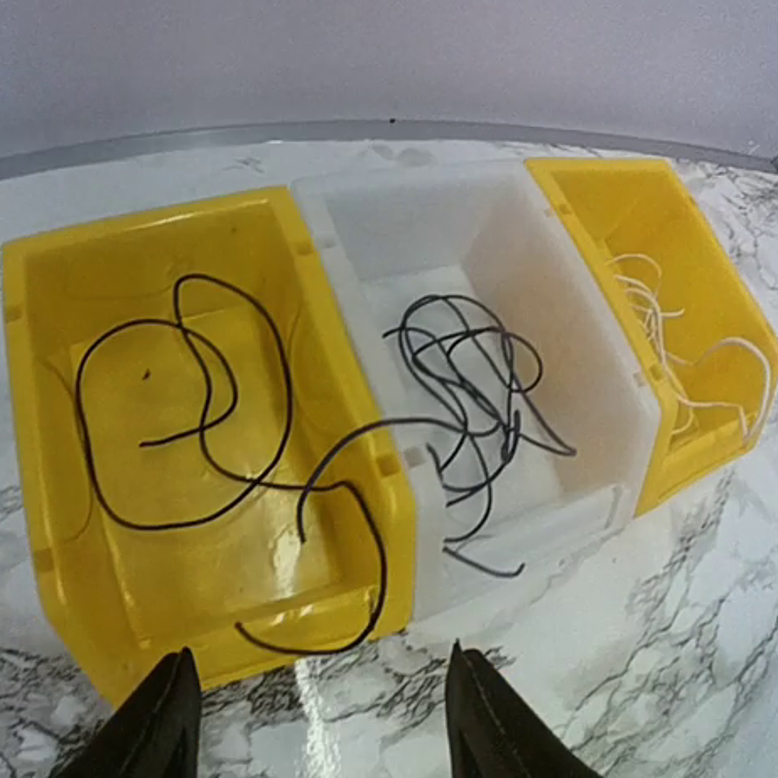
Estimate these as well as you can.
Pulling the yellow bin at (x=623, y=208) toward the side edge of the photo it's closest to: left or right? Right.
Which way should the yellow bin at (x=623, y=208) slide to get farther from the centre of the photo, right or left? Right.
